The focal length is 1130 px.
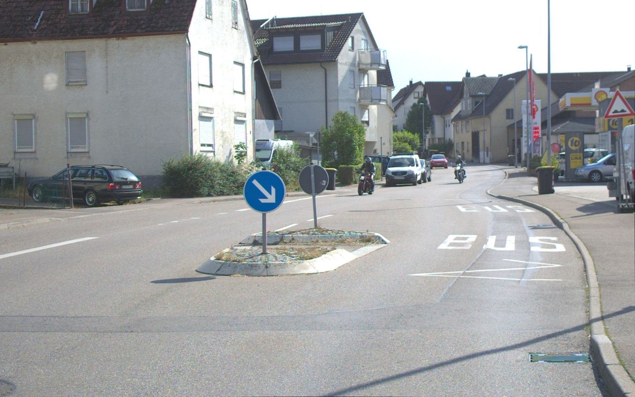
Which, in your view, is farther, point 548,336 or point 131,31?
point 131,31

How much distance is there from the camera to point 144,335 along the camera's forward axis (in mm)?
10396

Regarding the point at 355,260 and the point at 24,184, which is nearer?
the point at 355,260

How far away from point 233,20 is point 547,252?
1310 inches

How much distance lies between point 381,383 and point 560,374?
1412mm

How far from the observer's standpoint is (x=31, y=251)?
1922 cm

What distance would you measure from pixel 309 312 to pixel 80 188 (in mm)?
30881

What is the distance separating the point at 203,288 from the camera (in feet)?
46.0

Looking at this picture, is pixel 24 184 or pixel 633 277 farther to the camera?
pixel 24 184

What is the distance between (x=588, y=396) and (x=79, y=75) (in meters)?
42.0

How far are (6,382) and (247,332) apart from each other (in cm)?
281

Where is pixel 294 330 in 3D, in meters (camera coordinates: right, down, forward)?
(-0.20, 1.27, 10.63)

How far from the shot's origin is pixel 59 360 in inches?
360

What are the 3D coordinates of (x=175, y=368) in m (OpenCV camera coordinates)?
(-1.07, 1.32, 8.67)

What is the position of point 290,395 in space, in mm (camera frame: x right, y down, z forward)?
(-166, 1352, 7684)

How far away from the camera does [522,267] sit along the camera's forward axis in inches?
671

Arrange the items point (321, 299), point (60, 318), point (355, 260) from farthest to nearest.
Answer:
point (355, 260)
point (321, 299)
point (60, 318)

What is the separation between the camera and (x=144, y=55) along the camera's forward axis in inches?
1841

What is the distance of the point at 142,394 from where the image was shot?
25.5 feet

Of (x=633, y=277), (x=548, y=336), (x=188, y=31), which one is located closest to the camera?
(x=548, y=336)

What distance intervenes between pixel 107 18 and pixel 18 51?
4.09m

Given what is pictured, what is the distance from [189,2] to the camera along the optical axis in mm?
47150

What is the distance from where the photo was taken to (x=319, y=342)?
9963 millimetres
